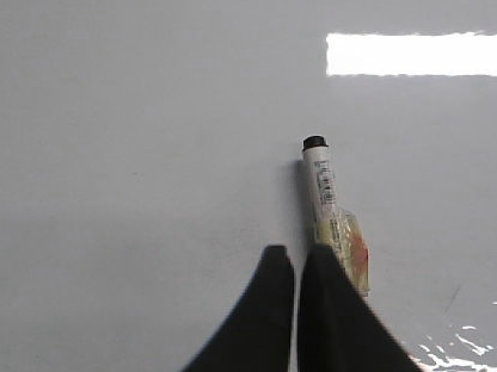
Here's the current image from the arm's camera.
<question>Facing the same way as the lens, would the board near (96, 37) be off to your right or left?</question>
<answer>Left.</answer>
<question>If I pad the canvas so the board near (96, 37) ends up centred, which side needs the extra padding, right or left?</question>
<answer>Left.</answer>
